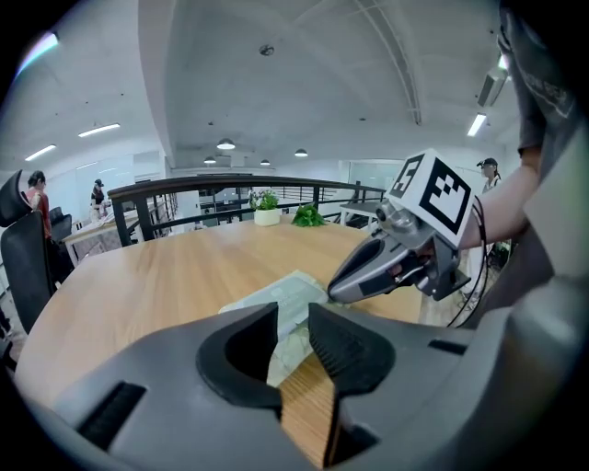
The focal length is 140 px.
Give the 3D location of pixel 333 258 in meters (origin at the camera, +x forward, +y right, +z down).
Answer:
(0.383, 0.113, 0.067)

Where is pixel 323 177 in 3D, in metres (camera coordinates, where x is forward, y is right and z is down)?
(5.696, 1.281, -2.535)

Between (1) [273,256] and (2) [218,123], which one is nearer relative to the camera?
(1) [273,256]

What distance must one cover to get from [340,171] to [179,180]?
5875 mm

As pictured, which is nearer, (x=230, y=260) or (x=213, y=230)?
(x=230, y=260)

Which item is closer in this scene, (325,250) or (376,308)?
(376,308)

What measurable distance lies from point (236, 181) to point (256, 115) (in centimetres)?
431.3

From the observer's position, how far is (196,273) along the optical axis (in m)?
0.289

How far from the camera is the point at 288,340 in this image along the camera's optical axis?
0.109m

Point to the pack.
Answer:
(280,299)

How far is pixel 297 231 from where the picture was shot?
60.7 cm

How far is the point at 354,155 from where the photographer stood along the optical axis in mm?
4561

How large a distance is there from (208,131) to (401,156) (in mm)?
6683

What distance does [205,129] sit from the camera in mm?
3437

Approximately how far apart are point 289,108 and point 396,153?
12.591ft

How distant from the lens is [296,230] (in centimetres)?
62.2

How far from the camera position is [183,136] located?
3.372 m

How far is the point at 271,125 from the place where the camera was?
405.0 centimetres
